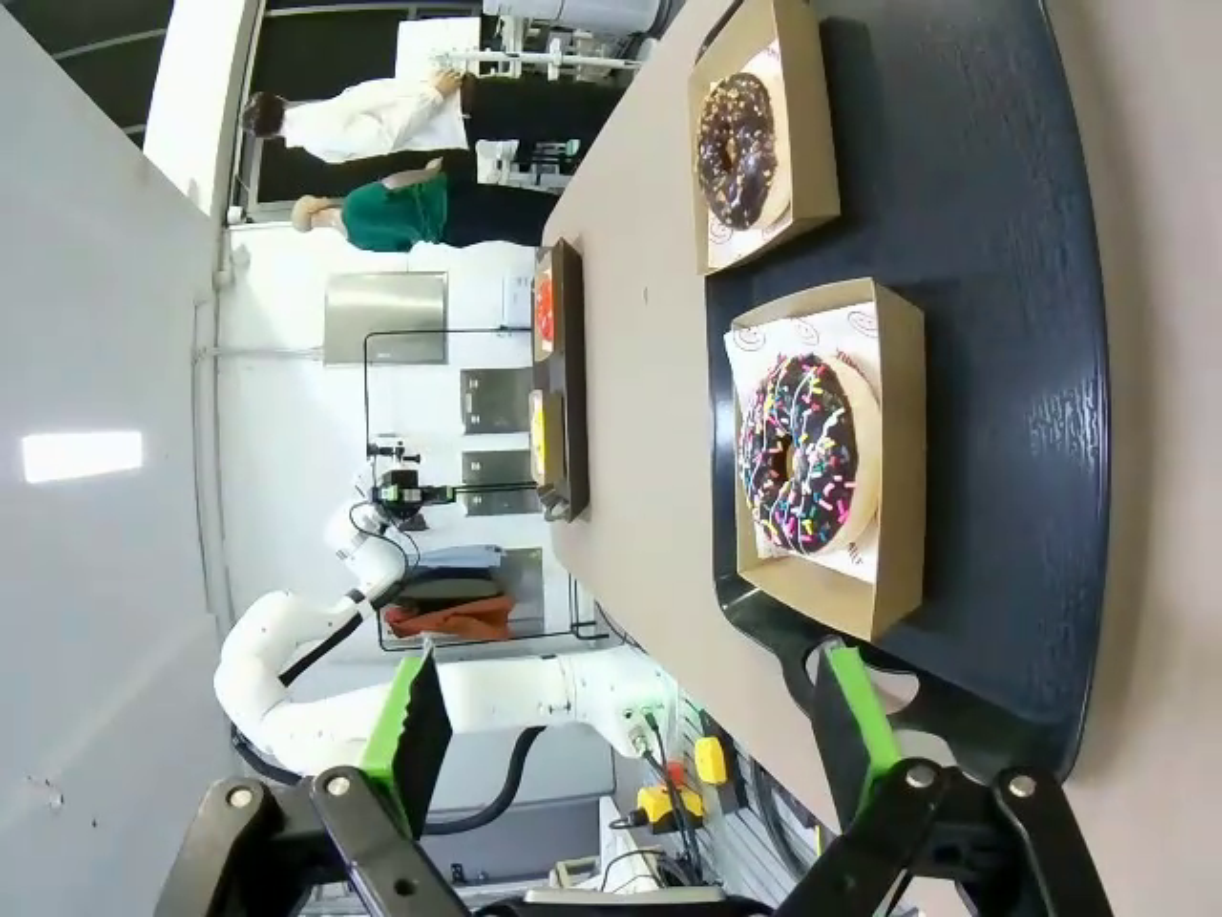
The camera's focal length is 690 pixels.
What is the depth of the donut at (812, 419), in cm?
30.9
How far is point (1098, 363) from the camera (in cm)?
18.0
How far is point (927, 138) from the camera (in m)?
0.247
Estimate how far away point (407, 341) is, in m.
3.911
